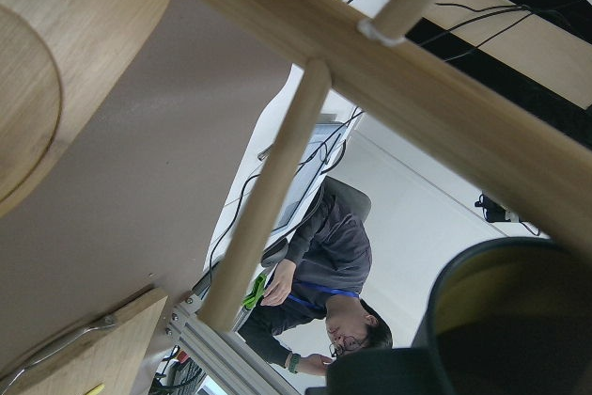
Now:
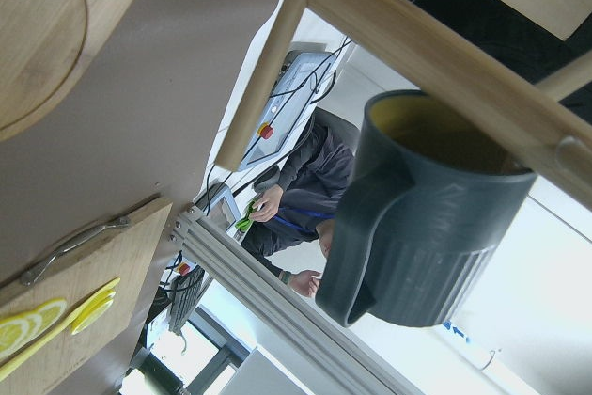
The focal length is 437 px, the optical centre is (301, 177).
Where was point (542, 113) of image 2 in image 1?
out of view
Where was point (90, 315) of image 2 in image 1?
out of view
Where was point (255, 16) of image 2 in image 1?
[263, 91]
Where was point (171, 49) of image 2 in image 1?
[167, 129]
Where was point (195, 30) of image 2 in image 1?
[196, 108]
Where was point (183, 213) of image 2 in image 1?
[181, 303]
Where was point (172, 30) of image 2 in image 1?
[169, 109]
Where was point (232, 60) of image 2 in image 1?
[238, 138]
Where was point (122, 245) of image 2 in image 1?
[107, 348]
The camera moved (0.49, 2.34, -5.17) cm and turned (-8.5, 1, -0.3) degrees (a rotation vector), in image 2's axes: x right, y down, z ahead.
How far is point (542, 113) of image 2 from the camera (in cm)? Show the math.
Same point in image 1: out of view, so can't triangulate
Estimated depth ≈ 15.4 cm
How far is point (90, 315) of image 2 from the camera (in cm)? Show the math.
Same point in image 1: out of view, so can't triangulate
Estimated depth ≈ 51.3 cm
